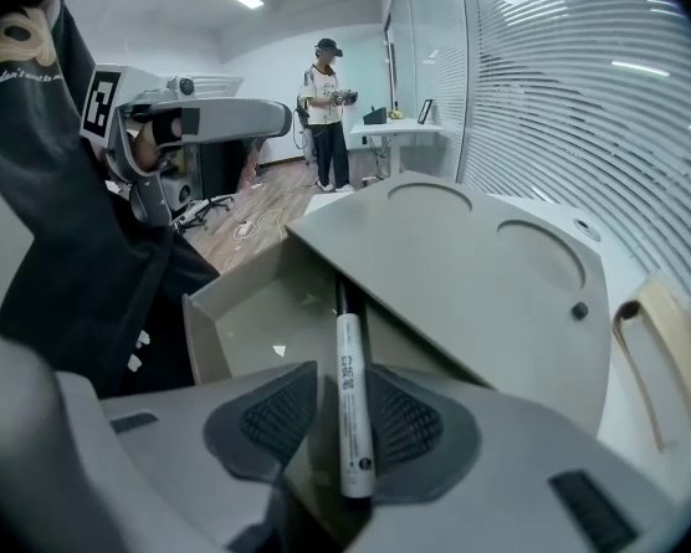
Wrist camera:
pixel of the pen: (352, 406)
depth at point (203, 214) (m): 2.028
pixel of the box: (213, 331)
nearer item, point (361, 106) vs point (261, 204): point (261, 204)
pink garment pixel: Not in view.
